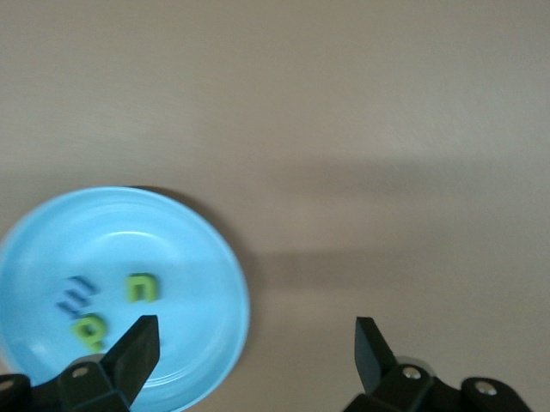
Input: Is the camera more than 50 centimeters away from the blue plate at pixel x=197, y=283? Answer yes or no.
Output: No
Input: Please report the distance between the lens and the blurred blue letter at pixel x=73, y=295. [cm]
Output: 27.4 centimeters
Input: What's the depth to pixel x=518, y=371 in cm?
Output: 32.5 centimeters
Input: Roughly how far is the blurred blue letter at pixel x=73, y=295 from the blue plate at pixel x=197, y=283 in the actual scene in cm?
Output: 10.2 centimeters
